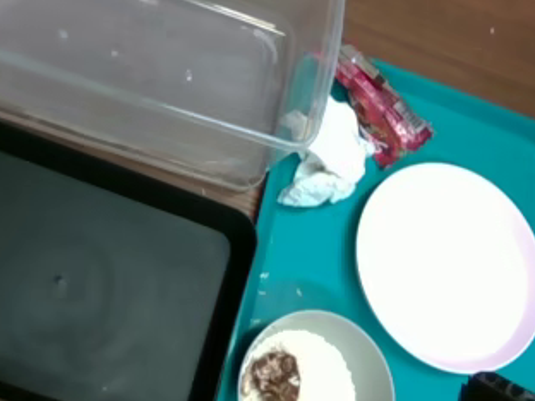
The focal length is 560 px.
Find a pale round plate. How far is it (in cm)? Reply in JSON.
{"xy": [451, 263], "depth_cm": 50.6}
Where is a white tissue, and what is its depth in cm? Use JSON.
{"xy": [328, 175], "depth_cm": 47.5}
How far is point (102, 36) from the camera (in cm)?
50.0
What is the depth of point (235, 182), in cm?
48.1
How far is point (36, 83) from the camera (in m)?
0.398
